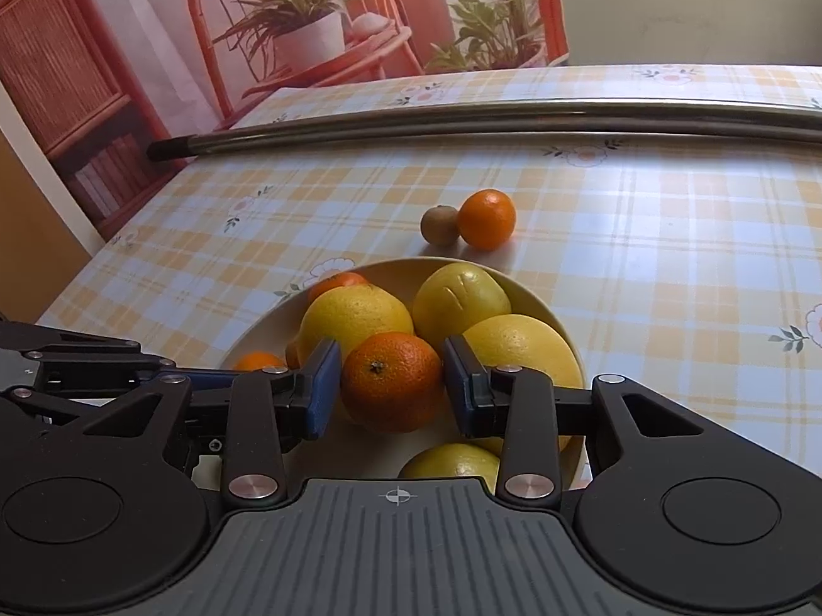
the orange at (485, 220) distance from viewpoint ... 27.6 centimetres
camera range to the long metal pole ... 32.9 centimetres
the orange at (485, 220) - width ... 3.5 centimetres
